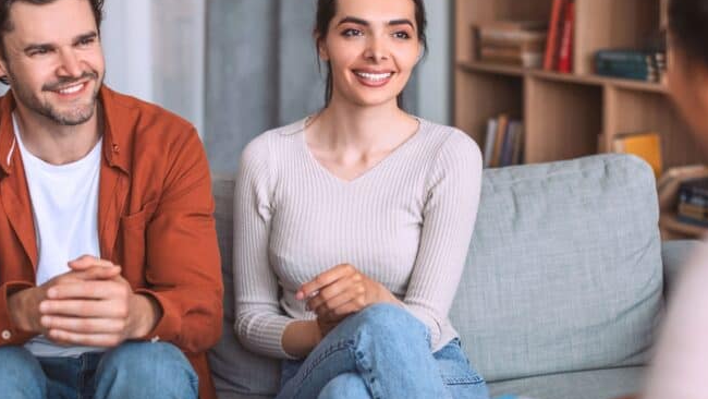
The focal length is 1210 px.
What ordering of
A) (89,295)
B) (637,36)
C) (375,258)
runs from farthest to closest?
1. (637,36)
2. (375,258)
3. (89,295)

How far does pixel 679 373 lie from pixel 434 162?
1.25m

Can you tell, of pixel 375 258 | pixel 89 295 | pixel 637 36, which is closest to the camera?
pixel 89 295

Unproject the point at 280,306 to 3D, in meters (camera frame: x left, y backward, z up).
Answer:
(0.13, -2.13, -0.19)

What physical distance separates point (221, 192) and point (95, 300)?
55cm

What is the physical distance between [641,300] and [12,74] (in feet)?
3.94

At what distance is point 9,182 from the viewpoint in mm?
1957

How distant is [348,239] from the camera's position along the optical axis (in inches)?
81.5

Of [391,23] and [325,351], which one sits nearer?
[325,351]

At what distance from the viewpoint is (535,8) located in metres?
4.38

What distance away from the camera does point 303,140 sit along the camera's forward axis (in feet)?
7.13

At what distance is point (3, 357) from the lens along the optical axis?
1.79 meters

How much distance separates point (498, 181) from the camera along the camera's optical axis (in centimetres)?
230

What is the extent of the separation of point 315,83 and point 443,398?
2.44 metres

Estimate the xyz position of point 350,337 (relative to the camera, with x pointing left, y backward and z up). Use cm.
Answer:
(1, -176, -20)

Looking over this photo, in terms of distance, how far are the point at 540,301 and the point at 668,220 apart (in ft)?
4.69

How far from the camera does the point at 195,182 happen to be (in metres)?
2.02

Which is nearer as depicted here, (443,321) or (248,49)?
(443,321)

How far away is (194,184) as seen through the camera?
2.02 m

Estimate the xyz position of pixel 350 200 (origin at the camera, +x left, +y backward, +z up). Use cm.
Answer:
(1, -210, 0)

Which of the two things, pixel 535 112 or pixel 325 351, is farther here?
pixel 535 112

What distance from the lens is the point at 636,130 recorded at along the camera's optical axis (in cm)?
381

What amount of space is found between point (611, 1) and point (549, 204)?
5.72 feet
